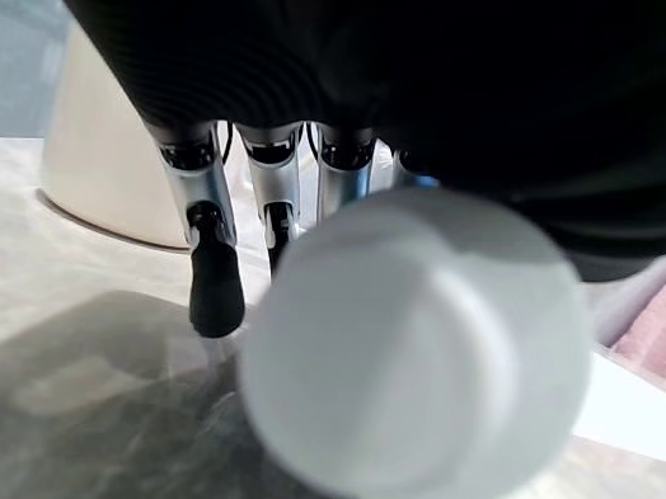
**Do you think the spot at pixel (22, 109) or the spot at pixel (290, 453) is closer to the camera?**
The spot at pixel (290, 453).

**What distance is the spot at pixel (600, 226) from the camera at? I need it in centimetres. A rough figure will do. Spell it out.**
Seven centimetres.

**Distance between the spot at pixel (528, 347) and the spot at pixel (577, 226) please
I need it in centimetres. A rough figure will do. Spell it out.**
Three centimetres.

